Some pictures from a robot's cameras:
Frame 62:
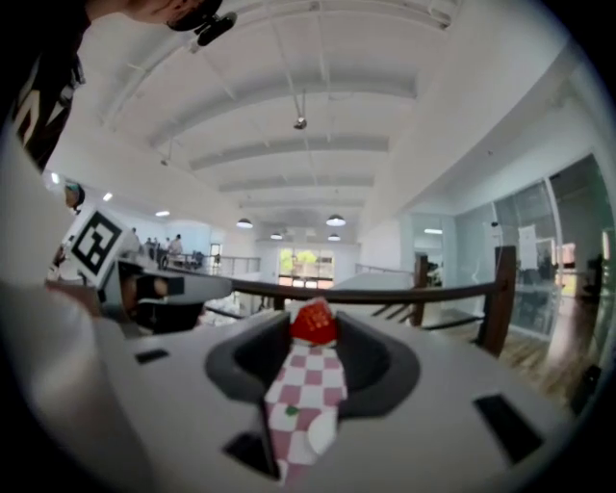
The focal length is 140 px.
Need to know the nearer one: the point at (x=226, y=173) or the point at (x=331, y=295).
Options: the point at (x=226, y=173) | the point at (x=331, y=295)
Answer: the point at (x=331, y=295)
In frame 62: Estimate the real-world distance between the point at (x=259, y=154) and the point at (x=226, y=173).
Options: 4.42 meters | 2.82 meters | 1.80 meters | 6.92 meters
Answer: 1.80 meters
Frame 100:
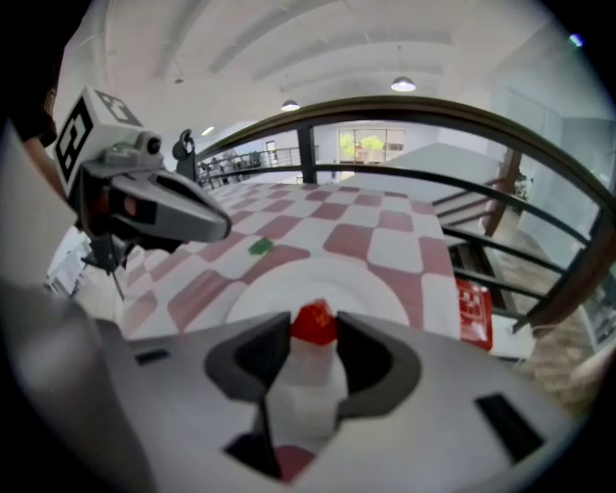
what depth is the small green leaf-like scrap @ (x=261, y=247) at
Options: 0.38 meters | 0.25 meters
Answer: 0.25 meters
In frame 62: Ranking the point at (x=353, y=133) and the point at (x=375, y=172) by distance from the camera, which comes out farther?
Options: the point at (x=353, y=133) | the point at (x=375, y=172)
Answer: the point at (x=375, y=172)
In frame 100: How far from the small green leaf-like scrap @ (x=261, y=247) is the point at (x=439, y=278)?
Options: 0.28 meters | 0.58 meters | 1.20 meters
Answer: 0.28 meters
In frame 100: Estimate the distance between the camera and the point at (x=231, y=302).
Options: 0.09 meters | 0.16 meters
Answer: 0.16 meters
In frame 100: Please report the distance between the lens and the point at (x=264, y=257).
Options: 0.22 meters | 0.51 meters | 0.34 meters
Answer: 0.22 meters
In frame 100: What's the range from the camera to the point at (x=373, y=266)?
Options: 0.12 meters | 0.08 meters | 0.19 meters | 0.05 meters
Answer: 0.19 meters
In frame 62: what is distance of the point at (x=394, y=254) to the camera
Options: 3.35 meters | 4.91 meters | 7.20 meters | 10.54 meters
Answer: 3.35 meters
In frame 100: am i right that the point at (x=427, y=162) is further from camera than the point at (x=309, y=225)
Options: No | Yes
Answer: Yes
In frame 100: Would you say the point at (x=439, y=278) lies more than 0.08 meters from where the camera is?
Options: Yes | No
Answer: Yes
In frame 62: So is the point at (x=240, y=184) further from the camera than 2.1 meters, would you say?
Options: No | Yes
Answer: Yes
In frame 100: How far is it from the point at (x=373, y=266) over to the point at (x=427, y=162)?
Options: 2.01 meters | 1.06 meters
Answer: 2.01 meters
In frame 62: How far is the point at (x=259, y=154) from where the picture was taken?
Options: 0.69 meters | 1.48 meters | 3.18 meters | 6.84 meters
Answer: 3.18 meters
